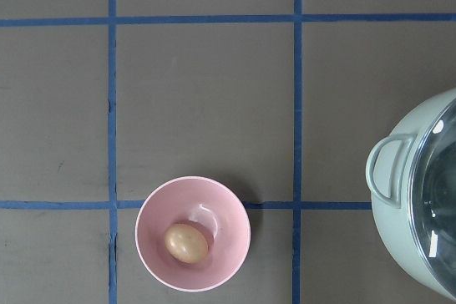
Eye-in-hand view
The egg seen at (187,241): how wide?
roughly 5.8 centimeters
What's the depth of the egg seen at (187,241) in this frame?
Roughly 46.7 centimeters.
